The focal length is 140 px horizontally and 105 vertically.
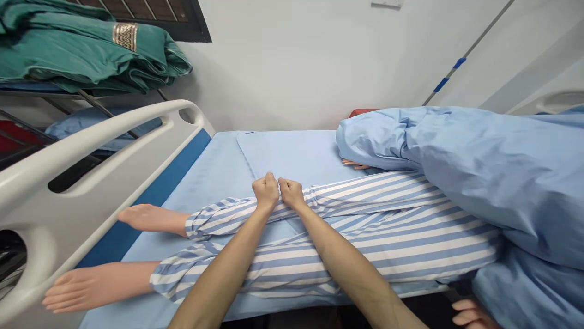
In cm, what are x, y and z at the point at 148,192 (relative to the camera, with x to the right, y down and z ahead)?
(-42.2, 10.9, 45.9)

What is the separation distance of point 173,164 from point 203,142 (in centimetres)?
25.5

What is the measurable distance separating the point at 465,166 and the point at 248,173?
63.7 cm

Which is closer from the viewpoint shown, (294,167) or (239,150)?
(294,167)

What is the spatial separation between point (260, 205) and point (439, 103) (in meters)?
1.656

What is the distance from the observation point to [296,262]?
0.295 metres

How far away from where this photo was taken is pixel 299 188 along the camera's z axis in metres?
0.383

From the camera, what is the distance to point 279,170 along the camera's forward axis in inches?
24.07

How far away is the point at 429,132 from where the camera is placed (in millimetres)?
354

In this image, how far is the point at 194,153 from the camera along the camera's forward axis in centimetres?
68.7

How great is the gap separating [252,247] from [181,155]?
54.5cm

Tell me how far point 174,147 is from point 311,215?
1.908ft

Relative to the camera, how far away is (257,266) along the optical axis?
0.962 feet

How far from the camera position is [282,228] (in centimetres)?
43.0

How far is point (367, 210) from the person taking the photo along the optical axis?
436mm

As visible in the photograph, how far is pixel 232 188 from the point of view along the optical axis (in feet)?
1.790

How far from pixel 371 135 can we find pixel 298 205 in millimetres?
389

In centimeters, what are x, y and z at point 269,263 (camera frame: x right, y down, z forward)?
(-4.6, 26.5, 29.6)

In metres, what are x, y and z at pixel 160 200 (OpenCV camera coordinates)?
(-0.417, 0.152, 0.492)
